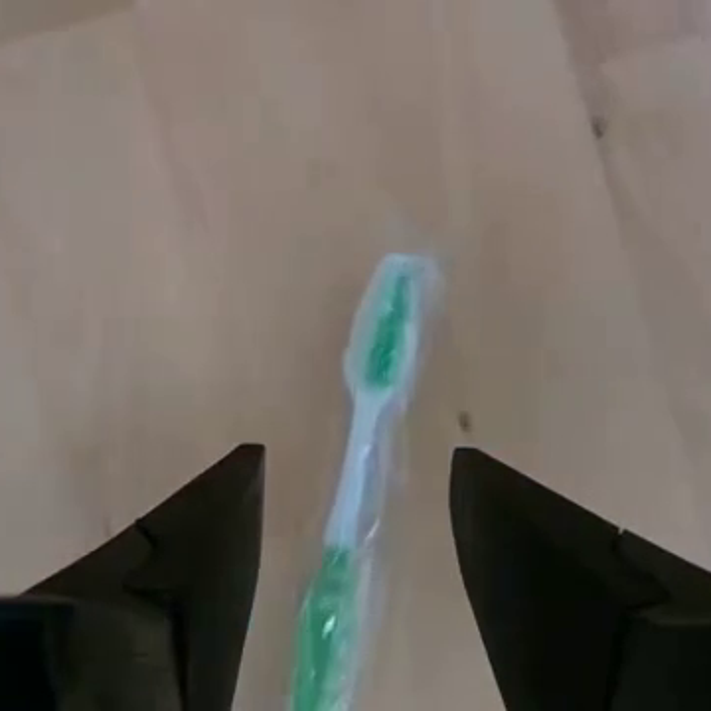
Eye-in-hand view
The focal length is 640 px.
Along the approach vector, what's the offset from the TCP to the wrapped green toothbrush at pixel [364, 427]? 3.3 cm
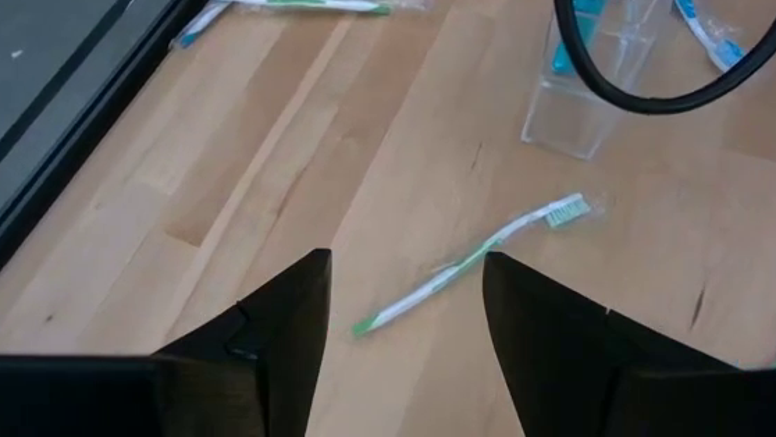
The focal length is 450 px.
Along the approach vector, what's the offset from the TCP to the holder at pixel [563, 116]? 25.6 cm
